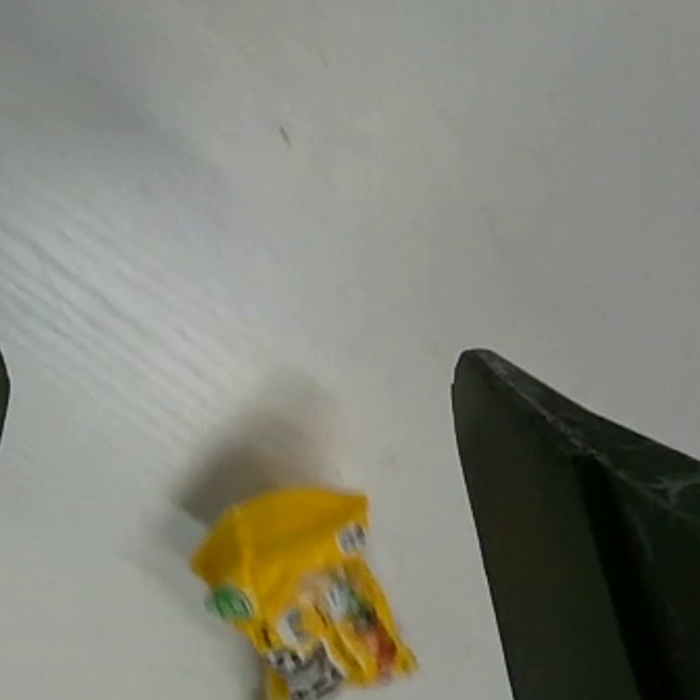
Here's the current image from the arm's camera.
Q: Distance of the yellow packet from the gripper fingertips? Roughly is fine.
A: 11 centimetres.
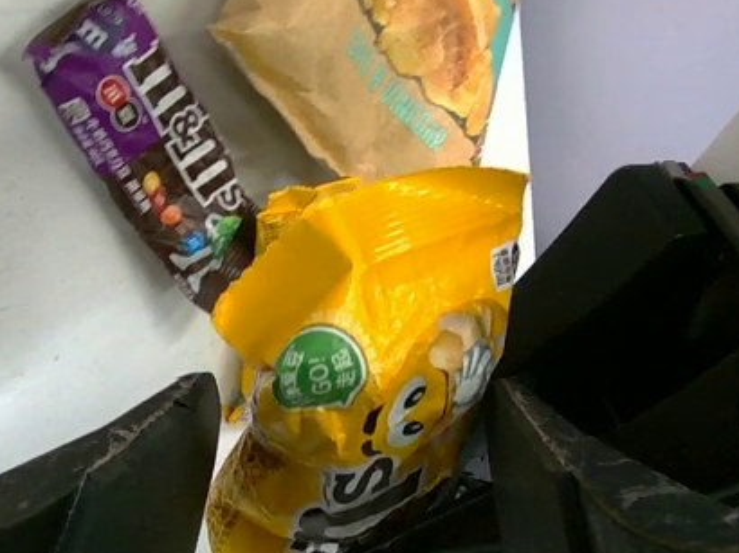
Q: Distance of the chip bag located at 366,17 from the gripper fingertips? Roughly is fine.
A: 21 centimetres.
